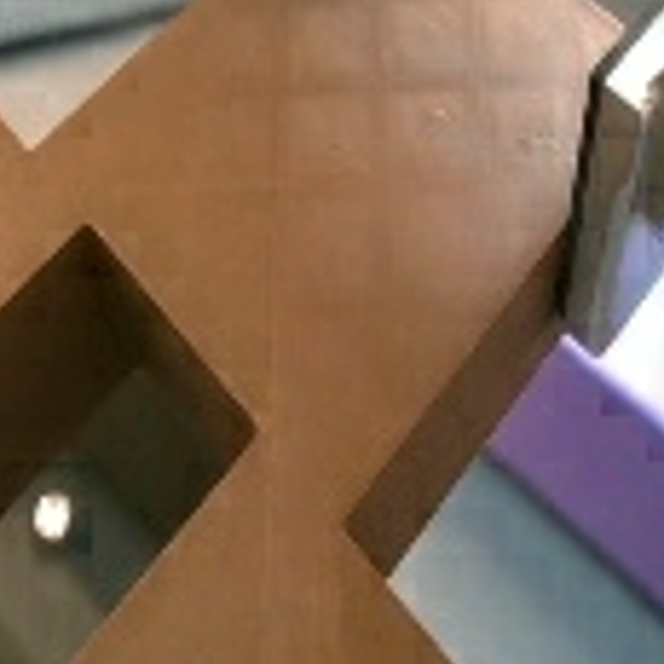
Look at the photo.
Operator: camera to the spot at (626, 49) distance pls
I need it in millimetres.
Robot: The spot at (626, 49) sits about 107 millimetres away.
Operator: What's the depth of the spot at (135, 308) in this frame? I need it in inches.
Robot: It's roughly 5.2 inches from the lens.
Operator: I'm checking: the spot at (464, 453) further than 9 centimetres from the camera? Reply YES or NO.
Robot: YES.
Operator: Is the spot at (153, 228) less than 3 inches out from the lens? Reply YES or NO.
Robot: NO.
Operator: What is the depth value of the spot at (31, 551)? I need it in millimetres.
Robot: Depth: 260 millimetres.
